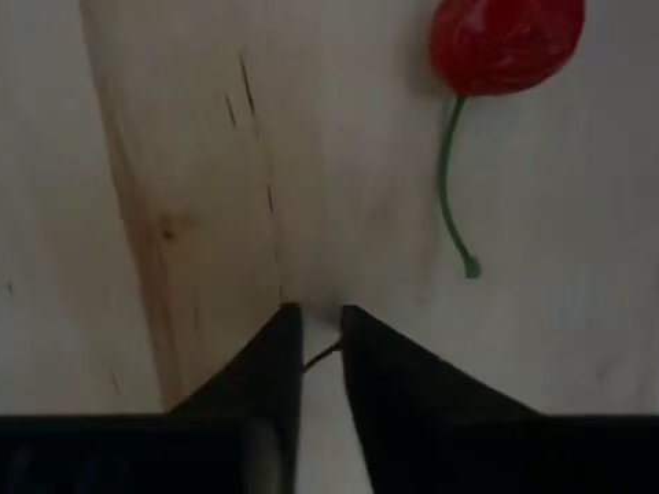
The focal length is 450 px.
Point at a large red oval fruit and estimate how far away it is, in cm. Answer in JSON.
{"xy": [504, 41], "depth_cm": 7.7}
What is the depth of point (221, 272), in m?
0.11
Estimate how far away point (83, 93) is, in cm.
9.3
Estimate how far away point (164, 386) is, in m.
0.12
